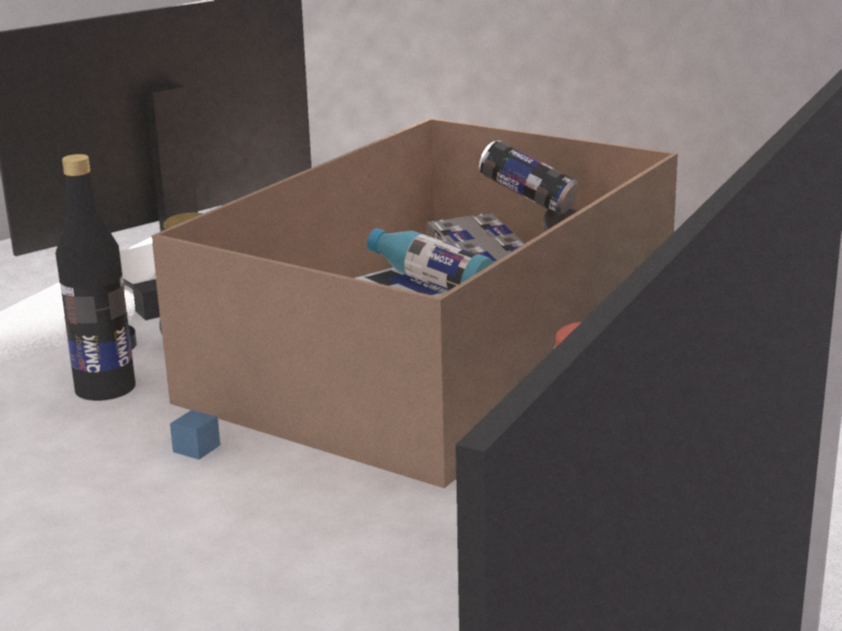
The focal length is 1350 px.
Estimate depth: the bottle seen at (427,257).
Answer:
Roughly 1.66 m.
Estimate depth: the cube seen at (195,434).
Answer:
Roughly 1.51 m.
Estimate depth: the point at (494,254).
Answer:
Roughly 1.85 m.
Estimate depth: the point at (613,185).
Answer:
Roughly 1.89 m.
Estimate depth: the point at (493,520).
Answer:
Roughly 0.86 m.
